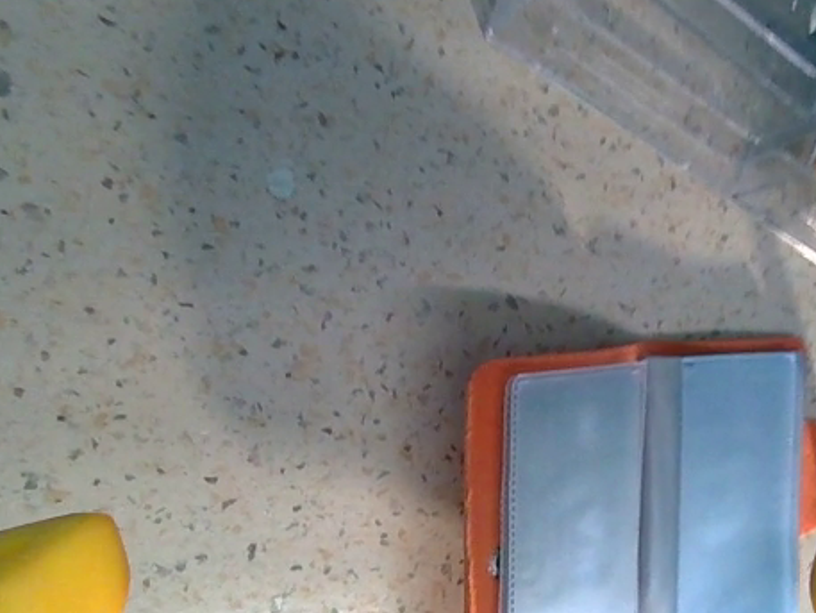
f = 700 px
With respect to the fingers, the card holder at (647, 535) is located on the right.
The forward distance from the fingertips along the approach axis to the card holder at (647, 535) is 8.8 centimetres.
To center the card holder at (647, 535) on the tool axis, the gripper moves 5.4 centimetres right and 8.5 centimetres down.
